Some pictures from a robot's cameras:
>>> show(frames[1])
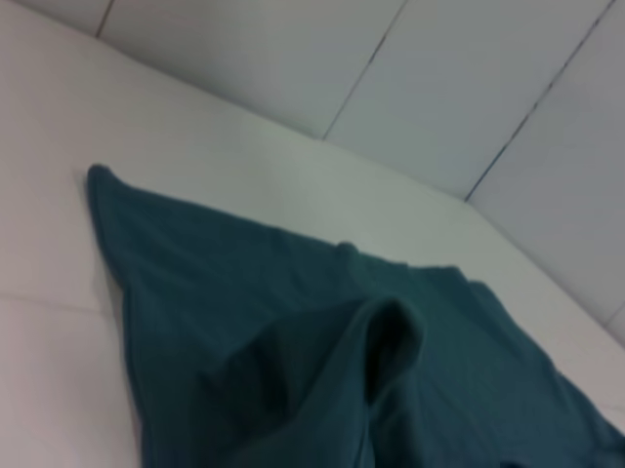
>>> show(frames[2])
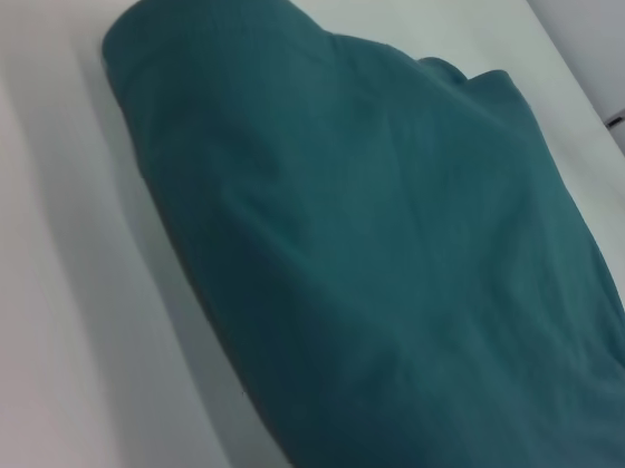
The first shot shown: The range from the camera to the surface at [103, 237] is 421 millimetres.
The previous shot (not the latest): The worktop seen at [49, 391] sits 290 millimetres from the camera.
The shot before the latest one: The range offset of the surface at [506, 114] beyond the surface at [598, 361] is 342 millimetres.
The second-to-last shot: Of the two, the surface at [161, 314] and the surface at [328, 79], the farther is the surface at [328, 79].
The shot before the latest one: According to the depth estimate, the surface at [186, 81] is 890 millimetres from the camera.
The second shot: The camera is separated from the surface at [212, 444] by 193 millimetres.
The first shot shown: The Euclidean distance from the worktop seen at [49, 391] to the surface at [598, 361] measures 722 millimetres.
